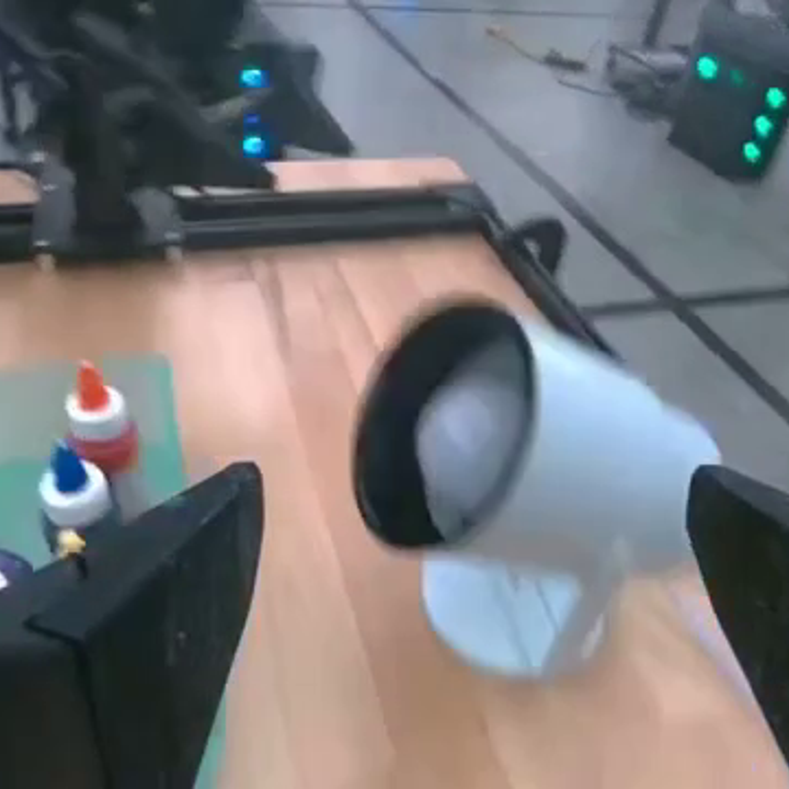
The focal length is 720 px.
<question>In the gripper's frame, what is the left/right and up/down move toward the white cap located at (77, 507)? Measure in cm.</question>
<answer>You'd move 14.9 centimeters to the left and 9.8 centimeters down.</answer>
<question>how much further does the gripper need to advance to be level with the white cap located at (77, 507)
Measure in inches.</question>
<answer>6.9 inches from the fingertips.</answer>
